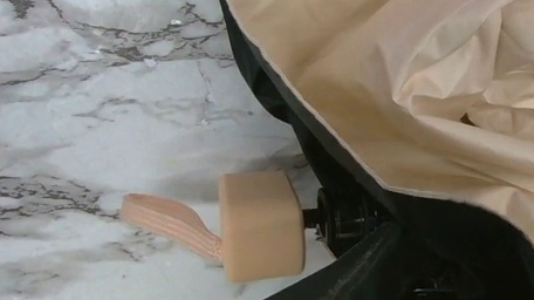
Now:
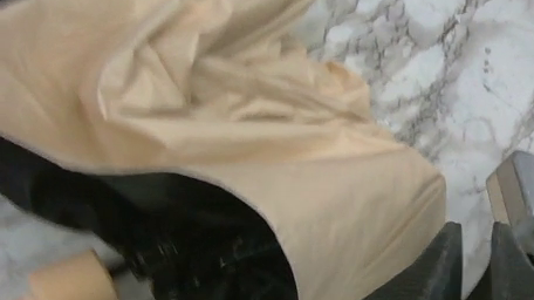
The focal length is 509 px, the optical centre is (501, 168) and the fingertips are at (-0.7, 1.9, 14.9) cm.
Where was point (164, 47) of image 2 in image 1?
[516, 16]
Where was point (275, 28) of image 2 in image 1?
out of view
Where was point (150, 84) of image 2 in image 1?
[467, 63]
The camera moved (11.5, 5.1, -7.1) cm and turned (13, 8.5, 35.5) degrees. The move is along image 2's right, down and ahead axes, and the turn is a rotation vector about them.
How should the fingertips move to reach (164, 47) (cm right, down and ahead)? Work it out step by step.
Match in image 1: (516, 16)
Lens distortion: small
Without the rotation = (516, 16) rotated by (-13, -8.5, -35.5) degrees = (390, 169)
Disparity in x = 390 - 164 = 226 px
Pixels from centre = 390 - 501 = -111 px
Depth = (focal length · move right - pixels from centre · move ahead) / disparity = (509 · 11.5 - (-111) · (-7.1)) / 226 = (5853.5 - 788.1) / 226 = 5065.4 / 226 = 22.4 cm
Right of the camera ≈ -15.0 cm
Down from the camera ≈ -5.4 cm
Offset = (right, down, depth) - fingertips = (-15.0, -5.4, 22.4) - (-0.7, 1.9, 14.9) = (-14.3, -7.3, 7.5) cm
If I closed now, would that point be between the fingertips? no
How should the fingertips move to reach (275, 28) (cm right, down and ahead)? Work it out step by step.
Match in image 1: out of view, so can't triangulate
Estimated depth ≈ 28.4 cm
Right of the camera = (x - centre x) · depth / focal length = (275 - 501) · 28.4 / 509 = -12.6 cm
Down from the camera = (y - centre y) · depth / focal length = (28 - 168) · 28.4 / 509 = -7.8 cm
Offset = (right, down, depth) - fingertips = (-12.6, -7.8, 28.4) - (-0.7, 1.9, 14.9) = (-11.9, -9.7, 13.5) cm
If I closed now, would that point be between the fingertips? no
